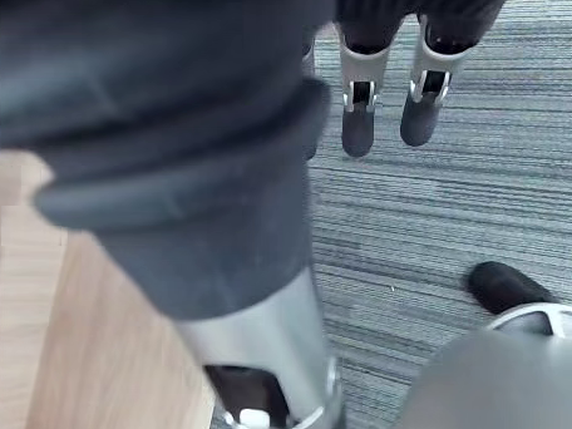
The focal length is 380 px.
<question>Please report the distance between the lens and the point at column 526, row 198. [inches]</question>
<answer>20.4</answer>
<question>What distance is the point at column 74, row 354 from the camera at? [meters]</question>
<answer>0.713</answer>
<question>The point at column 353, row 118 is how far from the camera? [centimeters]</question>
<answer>18.9</answer>
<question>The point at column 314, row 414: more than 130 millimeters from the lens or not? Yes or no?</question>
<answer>no</answer>
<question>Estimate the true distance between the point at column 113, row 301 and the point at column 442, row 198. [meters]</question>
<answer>0.593</answer>
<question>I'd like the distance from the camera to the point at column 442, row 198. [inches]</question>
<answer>22.3</answer>
